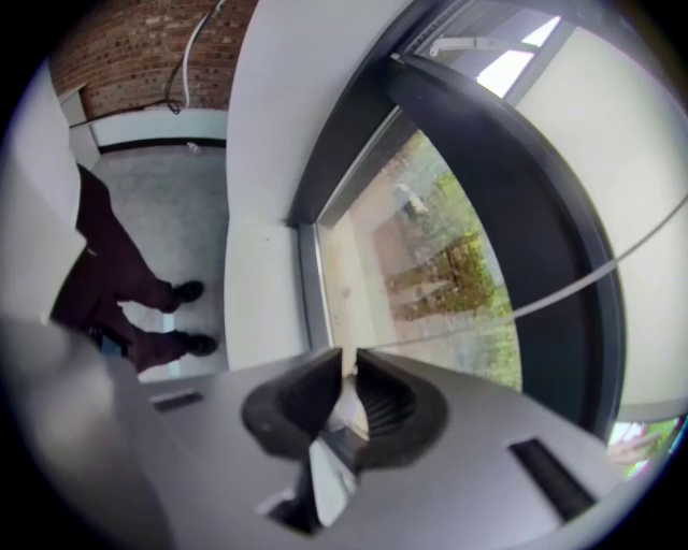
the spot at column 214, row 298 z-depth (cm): 73.4
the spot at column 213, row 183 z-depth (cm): 91.3
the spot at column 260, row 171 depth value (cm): 43.9
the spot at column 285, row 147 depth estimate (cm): 38.8
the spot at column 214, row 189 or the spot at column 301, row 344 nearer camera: spot at column 301, row 344
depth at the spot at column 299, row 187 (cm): 52.9
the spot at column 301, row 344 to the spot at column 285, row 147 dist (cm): 66.4
